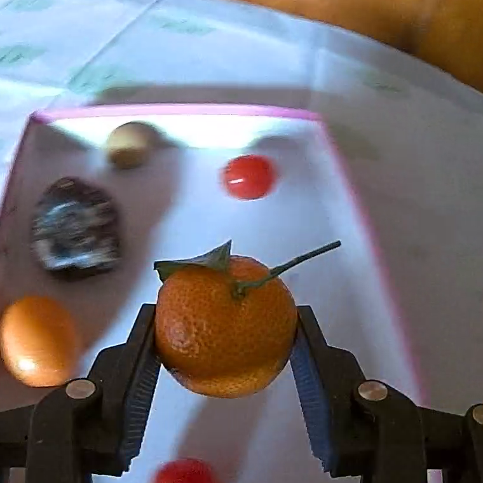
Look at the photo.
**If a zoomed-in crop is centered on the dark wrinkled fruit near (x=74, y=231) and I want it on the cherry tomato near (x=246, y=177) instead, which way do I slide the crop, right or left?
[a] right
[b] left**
[a] right

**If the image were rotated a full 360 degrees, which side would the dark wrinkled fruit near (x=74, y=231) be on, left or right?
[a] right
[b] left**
[b] left

